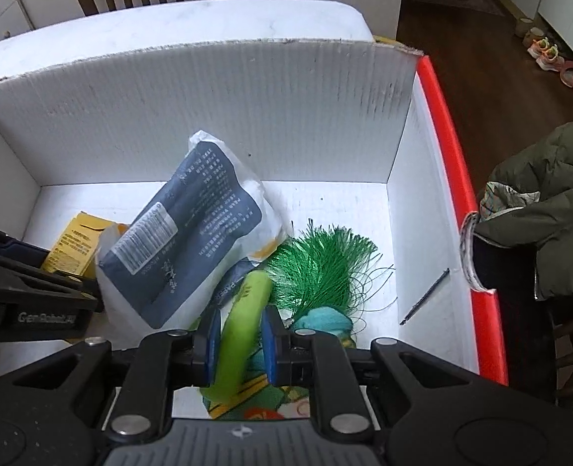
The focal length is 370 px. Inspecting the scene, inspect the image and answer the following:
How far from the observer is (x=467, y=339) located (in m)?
0.109

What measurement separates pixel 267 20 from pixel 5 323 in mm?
370

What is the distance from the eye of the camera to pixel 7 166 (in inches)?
8.14

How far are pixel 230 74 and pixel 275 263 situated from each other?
0.105 m

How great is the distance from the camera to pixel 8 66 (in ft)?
1.158

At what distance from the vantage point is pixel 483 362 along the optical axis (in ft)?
0.321

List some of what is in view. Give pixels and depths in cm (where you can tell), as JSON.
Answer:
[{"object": "thin dark rod", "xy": [426, 295], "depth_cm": 15.7}, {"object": "green tube", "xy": [245, 317]}, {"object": "green tassel", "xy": [319, 263], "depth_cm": 21.0}]

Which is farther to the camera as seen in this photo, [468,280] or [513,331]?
[513,331]

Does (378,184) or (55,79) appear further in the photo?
(378,184)

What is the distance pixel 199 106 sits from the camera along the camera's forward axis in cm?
19.2

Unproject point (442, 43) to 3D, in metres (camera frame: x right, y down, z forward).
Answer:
(0.769, -0.884, 1.498)

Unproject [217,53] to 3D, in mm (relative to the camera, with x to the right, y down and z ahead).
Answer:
(-32, -88, 165)

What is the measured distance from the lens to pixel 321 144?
0.214 m

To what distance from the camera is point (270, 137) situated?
21.1 centimetres

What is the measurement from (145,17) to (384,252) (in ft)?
1.248

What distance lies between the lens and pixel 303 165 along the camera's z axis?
0.232 m

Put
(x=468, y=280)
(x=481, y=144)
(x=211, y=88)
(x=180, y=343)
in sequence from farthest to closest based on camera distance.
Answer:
(x=481, y=144)
(x=211, y=88)
(x=468, y=280)
(x=180, y=343)

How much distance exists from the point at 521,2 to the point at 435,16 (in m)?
0.696
